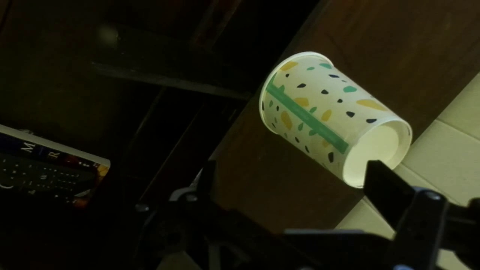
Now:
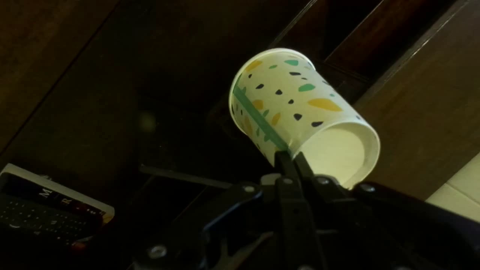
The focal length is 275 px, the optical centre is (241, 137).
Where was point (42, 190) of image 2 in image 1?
[23, 144]
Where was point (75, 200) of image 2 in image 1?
[64, 153]
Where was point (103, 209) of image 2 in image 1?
[97, 161]
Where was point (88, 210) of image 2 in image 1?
[80, 163]
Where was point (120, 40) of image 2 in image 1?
out of view
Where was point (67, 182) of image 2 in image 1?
[52, 136]
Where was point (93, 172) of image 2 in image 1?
[78, 121]
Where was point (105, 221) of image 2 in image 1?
[101, 174]
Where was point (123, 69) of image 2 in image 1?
out of view
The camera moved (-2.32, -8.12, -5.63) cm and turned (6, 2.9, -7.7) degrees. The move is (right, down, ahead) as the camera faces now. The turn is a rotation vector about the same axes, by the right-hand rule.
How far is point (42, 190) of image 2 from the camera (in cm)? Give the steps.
In image 1: (23, 144)
Lens distortion: small
Corrected for the turn = (23, 144) rotated by (-6, -2.9, 7.7) degrees = (-2, 142)
Disparity in y = 142 − 190 = -48 px
Pixels from centre = 142 − 137 = 5 px
Depth = (focal length × move down − pixels from centre × move ahead) / disparity = (275 × (-8.12) − 5 × (-5.63)) / (-48) = (-2233 − (-28.15)) / (-48) = -2204.85 / (-48) = 45.9 cm
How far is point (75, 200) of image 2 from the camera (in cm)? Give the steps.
In image 1: (64, 153)
Lens distortion: small
Corrected for the turn = (64, 153) rotated by (-6, -2.9, 7.7) degrees = (40, 157)
Disparity in y = 157 − 200 = -43 px
Pixels from centre = 157 − 137 = 20 px
Depth = (focal length × move down − pixels from centre × move ahead) / disparity = (275 × (-8.12) − 20 × (-5.63)) / (-43) = (-2233 − (-112.6)) / (-43) = -2120.4 / (-43) = 49.3 cm
